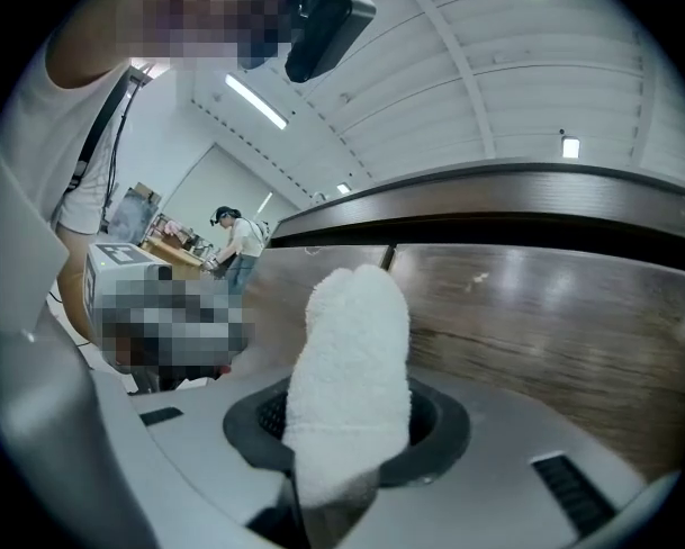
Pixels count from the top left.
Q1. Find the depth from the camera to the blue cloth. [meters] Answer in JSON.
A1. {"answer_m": null}

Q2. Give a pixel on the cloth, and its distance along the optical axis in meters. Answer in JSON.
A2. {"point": [350, 370], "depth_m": 0.07}

